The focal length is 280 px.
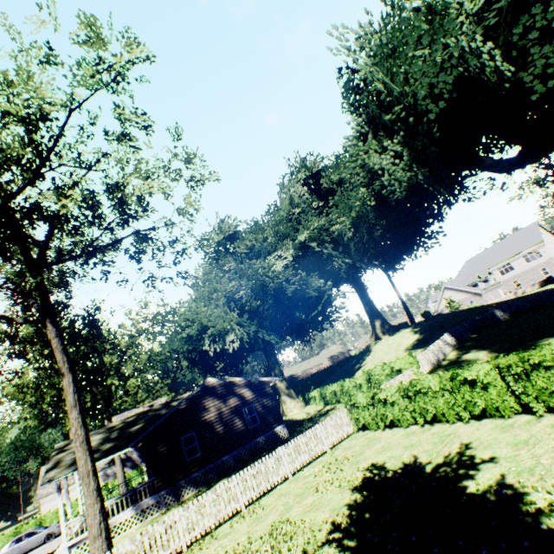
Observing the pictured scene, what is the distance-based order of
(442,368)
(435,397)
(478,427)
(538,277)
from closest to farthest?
(478,427) < (435,397) < (442,368) < (538,277)

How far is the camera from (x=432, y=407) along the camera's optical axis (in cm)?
1163

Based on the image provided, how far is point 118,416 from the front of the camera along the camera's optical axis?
177 feet

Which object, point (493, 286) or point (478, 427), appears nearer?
point (478, 427)

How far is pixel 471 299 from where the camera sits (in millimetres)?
55938

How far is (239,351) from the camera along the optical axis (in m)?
35.3

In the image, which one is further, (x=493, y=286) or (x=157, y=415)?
(x=493, y=286)

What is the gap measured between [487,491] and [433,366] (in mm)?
17691

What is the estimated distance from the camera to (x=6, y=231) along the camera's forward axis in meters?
12.4

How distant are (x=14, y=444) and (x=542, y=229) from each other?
12929 centimetres

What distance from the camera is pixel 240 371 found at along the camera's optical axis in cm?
3688

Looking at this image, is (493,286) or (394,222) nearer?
(394,222)

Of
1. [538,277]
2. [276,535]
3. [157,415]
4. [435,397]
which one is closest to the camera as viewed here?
[276,535]

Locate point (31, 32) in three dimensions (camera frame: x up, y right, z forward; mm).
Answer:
(8656, -8686, 9805)

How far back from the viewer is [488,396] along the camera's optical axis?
32.1ft

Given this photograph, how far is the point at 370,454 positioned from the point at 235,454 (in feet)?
43.3

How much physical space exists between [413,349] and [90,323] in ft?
94.9

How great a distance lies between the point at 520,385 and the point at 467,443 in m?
2.54

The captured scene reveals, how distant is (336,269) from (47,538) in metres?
39.0

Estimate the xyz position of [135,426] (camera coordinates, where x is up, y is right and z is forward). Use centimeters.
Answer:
(-1140, -1081, 2116)

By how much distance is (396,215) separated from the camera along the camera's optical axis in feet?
112

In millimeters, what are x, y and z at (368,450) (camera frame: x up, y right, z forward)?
(-7700, 4052, 12289)

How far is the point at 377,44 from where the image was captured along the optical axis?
709 inches
